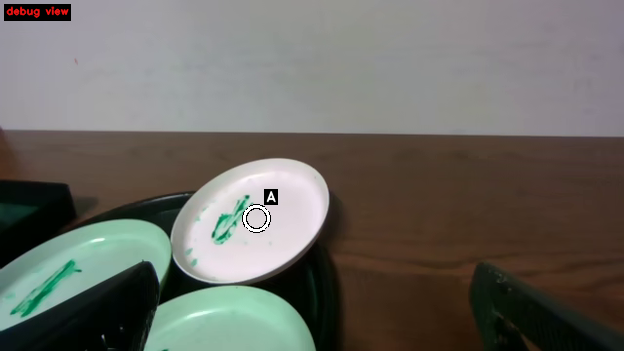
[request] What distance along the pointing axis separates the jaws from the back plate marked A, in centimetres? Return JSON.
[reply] {"estimate_cm": 23}
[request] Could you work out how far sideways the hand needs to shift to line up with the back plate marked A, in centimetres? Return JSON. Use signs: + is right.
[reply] {"right_cm": -6}
